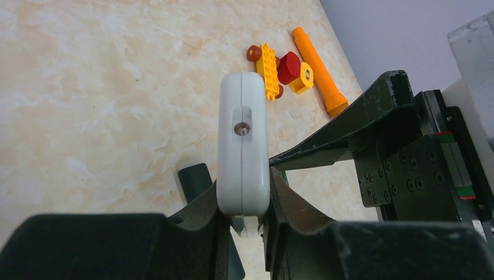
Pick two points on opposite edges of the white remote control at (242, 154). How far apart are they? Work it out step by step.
Actual size ≈ 1.8 cm
Edge pixels: (218, 155), (268, 153)
Apparent size = √((268 - 218)² + (155 - 153)²) = 50 px
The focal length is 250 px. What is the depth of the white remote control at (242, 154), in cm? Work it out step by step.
Distance = focal length × actual size / apparent size = 250 × 1.8 / 50 = 9.0 cm
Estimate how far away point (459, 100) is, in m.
0.11
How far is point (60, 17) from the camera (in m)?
0.28
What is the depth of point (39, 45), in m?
0.26
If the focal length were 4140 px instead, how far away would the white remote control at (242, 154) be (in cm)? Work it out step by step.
Distance = focal length × actual size / apparent size = 4140 × 1.8 / 50 = 149.0 cm
